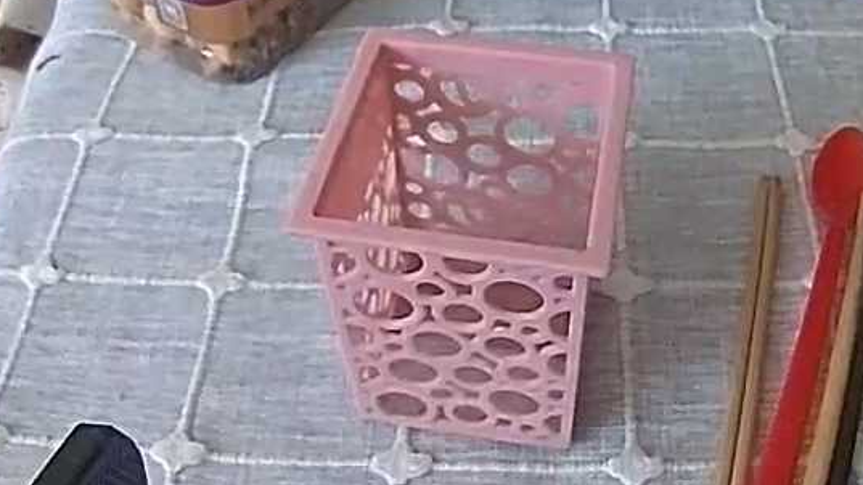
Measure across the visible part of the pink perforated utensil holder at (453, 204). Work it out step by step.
Physical size ~ 12.1 cm
Edges: (429, 429), (473, 41)
Apparent size = sqrt((473 - 429)**2 + (429 - 41)**2) = 390 px
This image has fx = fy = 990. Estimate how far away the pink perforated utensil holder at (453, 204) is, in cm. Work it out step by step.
Distance from the camera = focal length * physical size / apparent size = 990 * 12.1 / 390 = 30.7 cm
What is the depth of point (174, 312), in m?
0.34
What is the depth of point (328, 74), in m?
0.43
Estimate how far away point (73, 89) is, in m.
0.42
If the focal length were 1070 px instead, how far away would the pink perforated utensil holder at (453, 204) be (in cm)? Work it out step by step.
Distance from the camera = focal length * physical size / apparent size = 1070 * 12.1 / 390 = 33.2 cm
